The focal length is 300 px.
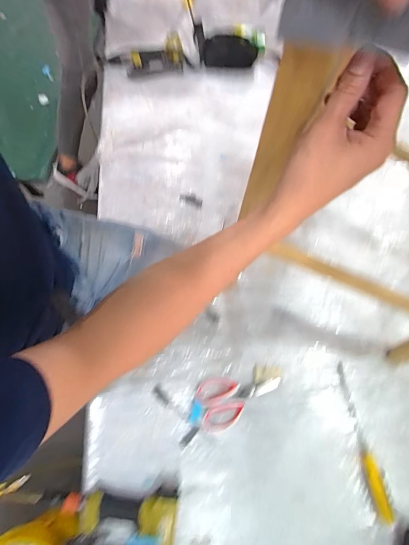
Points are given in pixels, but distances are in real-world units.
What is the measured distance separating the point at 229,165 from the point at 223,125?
144 millimetres

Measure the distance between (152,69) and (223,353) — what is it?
3.034ft

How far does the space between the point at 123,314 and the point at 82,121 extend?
4.351 feet

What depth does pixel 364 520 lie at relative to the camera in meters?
0.597

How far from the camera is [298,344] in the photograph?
2.338ft

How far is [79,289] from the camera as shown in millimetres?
512

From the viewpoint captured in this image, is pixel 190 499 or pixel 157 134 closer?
pixel 190 499

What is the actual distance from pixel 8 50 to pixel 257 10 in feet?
6.111

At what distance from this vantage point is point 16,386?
0.718 ft

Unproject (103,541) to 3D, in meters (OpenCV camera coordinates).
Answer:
(-0.186, 0.492, 0.551)

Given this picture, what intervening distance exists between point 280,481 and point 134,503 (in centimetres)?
29.6

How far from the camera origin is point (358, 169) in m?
0.246

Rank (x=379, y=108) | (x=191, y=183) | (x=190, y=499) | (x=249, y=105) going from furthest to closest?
(x=249, y=105), (x=191, y=183), (x=190, y=499), (x=379, y=108)

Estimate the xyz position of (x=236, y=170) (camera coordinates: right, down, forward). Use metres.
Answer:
(0.093, -0.299, 0.883)

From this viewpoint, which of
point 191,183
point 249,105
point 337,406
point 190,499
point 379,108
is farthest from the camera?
point 249,105

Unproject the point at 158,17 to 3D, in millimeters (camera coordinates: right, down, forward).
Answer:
(-170, -934, 1102)

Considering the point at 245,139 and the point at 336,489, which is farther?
the point at 245,139

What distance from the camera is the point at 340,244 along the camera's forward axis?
808mm

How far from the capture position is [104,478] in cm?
60.3

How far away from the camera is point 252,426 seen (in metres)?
0.653

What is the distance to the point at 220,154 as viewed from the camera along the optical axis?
89.7 centimetres

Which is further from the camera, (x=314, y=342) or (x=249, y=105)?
(x=249, y=105)

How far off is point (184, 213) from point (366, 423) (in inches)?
25.94
